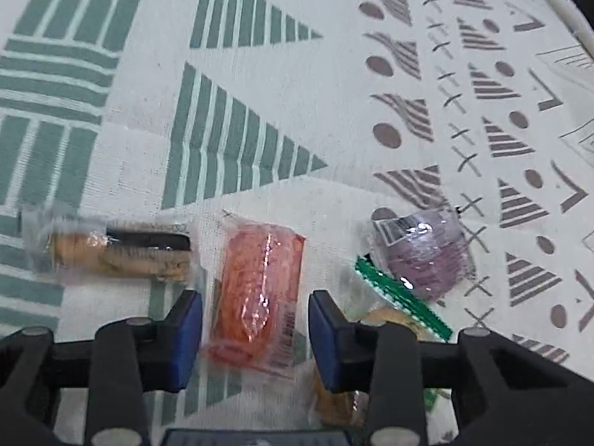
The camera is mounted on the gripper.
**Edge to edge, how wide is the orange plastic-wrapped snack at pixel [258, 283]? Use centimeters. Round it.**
3 centimeters

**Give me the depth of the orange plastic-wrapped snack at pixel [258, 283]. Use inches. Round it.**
6 inches

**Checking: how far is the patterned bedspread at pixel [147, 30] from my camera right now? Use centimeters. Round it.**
21 centimeters

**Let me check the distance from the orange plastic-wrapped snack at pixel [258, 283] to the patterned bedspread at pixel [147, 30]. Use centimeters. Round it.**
12 centimeters

